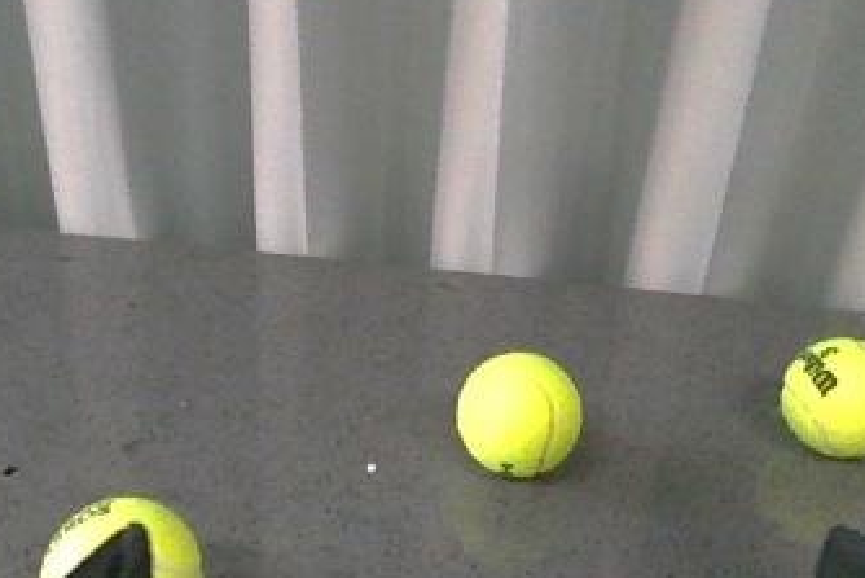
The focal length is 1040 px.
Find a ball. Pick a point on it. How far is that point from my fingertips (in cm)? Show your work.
Where the fingertips would meet: at (469, 570), depth ≈ 10.2 cm
Ball: at (521, 403), depth ≈ 53.0 cm
Forward = object depth − fingertip depth = 53.0 − 10.2 = 42.8 cm
Right of the fingertips ≈ 6.4 cm
Down from the fingertips ≈ 0.4 cm
Distance = √(forward² + right² + down²) = √(42.8² + 6.4² + 0.4²) = 43.3 cm
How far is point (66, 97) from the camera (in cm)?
73.8
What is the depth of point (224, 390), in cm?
61.9
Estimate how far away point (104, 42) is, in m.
0.711
